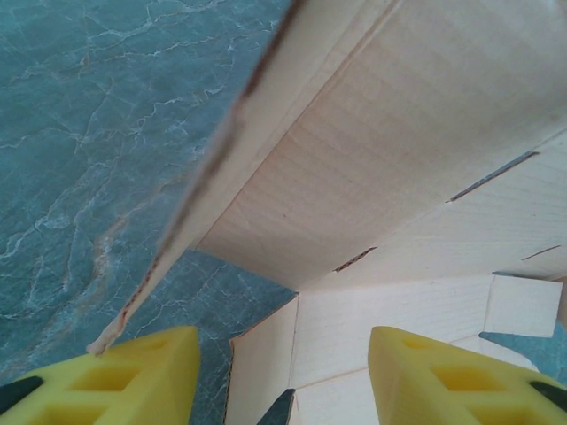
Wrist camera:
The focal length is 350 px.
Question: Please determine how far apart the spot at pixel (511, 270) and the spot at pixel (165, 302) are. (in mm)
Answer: 190 millimeters

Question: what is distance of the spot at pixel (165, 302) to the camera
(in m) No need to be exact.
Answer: 0.17 meters

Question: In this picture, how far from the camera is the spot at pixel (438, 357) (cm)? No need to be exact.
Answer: 7 centimeters

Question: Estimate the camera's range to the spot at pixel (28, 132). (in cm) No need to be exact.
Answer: 17 centimeters

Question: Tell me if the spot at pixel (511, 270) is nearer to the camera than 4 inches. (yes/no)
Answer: no

